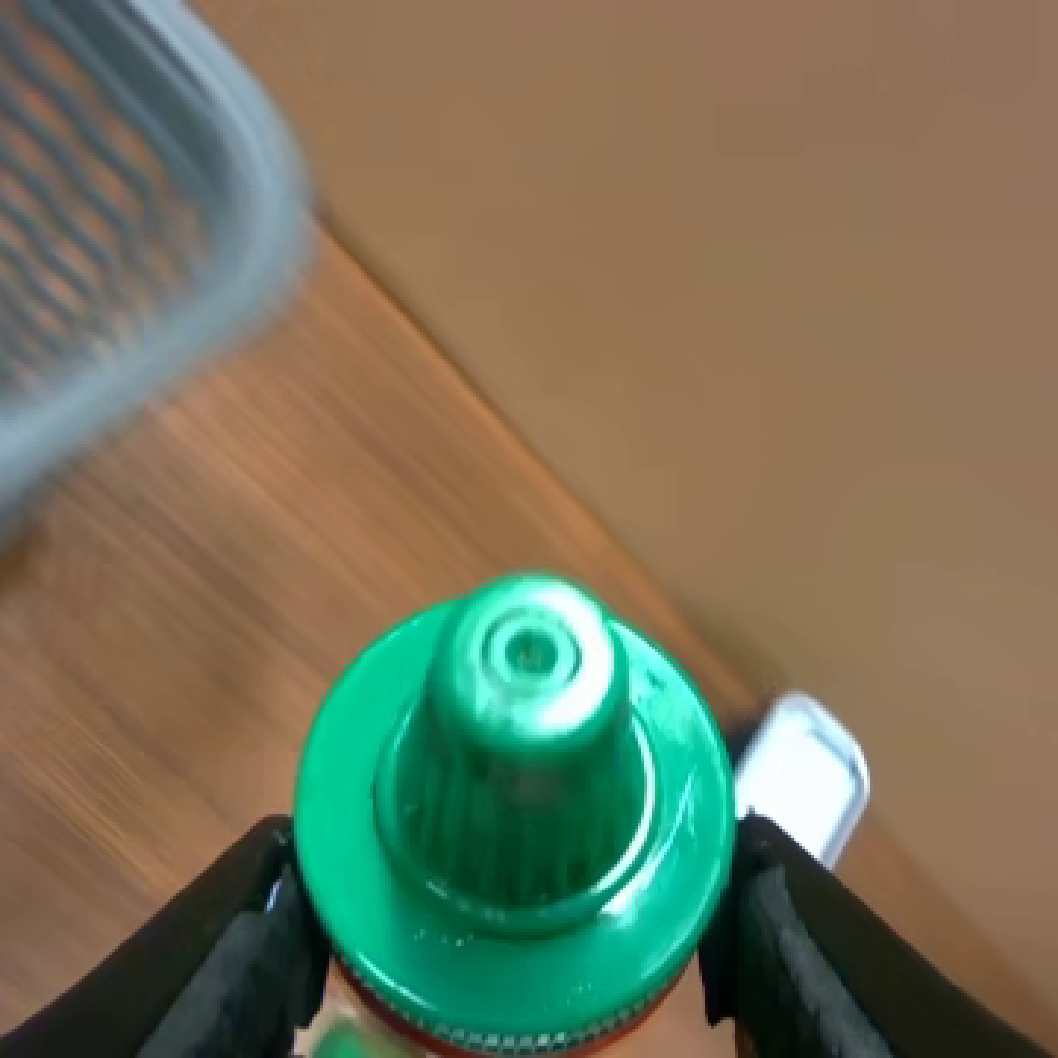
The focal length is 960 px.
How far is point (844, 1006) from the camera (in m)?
0.064
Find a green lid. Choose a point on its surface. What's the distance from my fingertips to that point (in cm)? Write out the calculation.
Where the fingertips would meet: at (513, 868), depth: about 9.5 cm
Green lid: at (515, 806), depth: about 7.7 cm
Ahead = object depth - fingertip depth = 7.7 - 9.5 = -1.8 cm
Right of the fingertips: about 0.0 cm
Down from the fingertips: about -1.1 cm
Distance = sqrt(ahead^2 + right^2 + down^2) = sqrt((-1.8)^2 + 0.0^2 + (-1.1)^2) = 2.1 cm
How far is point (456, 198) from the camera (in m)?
0.597
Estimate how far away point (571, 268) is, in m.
0.588
